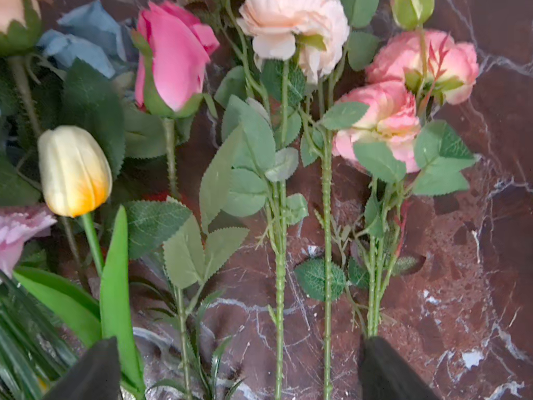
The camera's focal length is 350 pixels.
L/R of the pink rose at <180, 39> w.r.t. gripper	Left.
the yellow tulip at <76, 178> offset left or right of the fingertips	Left 3.2 inches.
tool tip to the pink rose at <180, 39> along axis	5.1 inches.
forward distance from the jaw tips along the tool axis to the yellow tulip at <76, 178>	3.5 inches.
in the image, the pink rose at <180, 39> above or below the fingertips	Above.
